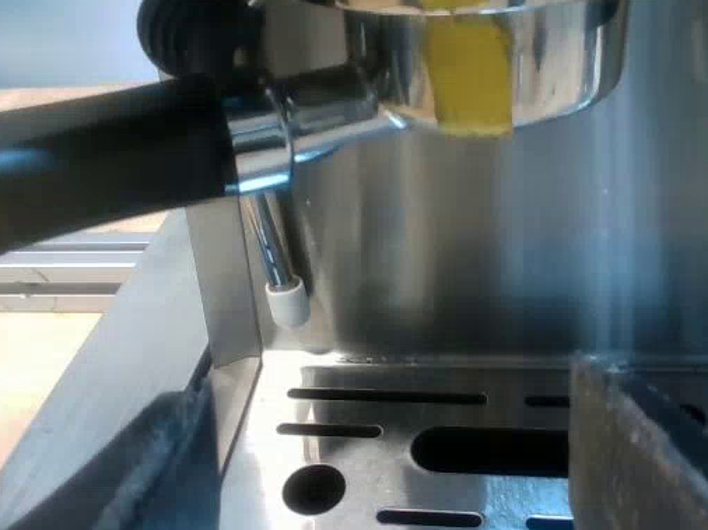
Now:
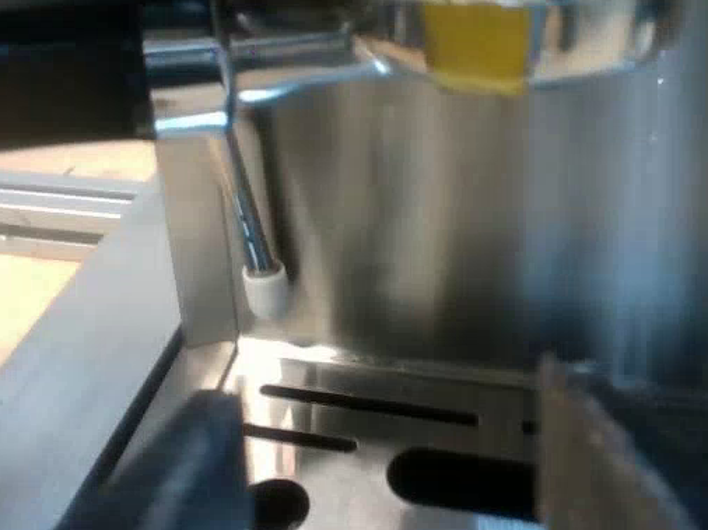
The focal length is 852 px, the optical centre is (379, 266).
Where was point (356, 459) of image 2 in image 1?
[381, 442]
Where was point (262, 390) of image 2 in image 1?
[289, 394]
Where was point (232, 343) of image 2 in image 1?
[257, 357]
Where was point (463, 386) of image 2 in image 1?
[469, 373]
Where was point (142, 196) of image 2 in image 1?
[153, 245]
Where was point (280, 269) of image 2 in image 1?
[301, 284]
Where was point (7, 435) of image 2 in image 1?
[63, 457]
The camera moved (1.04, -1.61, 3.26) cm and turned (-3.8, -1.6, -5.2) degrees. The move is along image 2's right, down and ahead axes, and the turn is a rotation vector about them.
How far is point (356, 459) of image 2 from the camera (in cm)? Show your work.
In image 1: (381, 442)
Lens distortion: small
Without the rotation = (381, 442) rotated by (3.8, 1.6, 5.2) degrees = (391, 384)
Disparity in y = 384 − 459 = -75 px
Pixels from centre = 384 − 266 = 118 px
Depth = (focal length × move down − pixels from centre × move ahead) ÷ disparity = (852 × (-1.61) − 118 × 3.26) ÷ (-75) = (-1371.72 − 384.68) ÷ (-75) = -1756.4 ÷ (-75) = 23.4 cm
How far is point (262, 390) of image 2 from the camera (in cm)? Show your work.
In image 1: (289, 394)
Lens distortion: small
Without the rotation = (289, 394) rotated by (3.8, 1.6, 5.2) degrees = (305, 329)
Disparity in y = 329 − 390 = -61 px
Pixels from centre = 329 − 266 = 63 px
Depth = (focal length × move down − pixels from centre × move ahead) ÷ disparity = (852 × (-1.61) − 63 × 3.26) ÷ (-61) = (-1371.72 − 205.38) ÷ (-61) = -1577.1 ÷ (-61) = 25.9 cm
